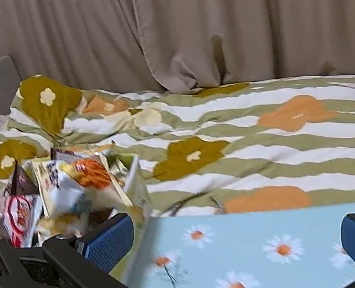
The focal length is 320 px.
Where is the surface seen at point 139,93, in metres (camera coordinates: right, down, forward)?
(-0.197, -0.260, 1.652)

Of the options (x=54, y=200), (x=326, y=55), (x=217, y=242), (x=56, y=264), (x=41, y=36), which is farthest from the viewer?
(x=41, y=36)

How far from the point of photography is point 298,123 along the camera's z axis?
1037mm

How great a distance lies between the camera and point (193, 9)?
135.8 cm

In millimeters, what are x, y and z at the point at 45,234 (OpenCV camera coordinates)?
(-180, 119, 397)

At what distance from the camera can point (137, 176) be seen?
52.0 centimetres

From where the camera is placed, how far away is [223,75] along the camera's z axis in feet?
5.043

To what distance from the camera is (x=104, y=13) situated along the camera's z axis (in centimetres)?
148.5

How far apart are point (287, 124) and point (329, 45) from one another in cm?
58.2

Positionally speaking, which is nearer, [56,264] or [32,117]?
[56,264]

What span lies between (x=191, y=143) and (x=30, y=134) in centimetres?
73.7

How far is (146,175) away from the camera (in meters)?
1.030

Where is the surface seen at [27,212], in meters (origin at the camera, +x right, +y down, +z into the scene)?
(-0.215, 0.095, 0.415)

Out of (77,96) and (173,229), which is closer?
(173,229)

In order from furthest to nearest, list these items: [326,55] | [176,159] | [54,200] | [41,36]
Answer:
[41,36], [326,55], [176,159], [54,200]

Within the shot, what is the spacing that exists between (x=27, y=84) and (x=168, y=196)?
905 mm

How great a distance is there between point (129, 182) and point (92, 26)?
1.303 m

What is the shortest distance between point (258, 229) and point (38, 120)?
1172 mm

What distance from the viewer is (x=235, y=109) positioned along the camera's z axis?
122.2cm

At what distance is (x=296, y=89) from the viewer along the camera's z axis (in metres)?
1.208

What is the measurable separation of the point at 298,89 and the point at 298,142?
0.341 meters

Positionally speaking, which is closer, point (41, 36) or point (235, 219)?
point (235, 219)

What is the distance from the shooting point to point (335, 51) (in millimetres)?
1336
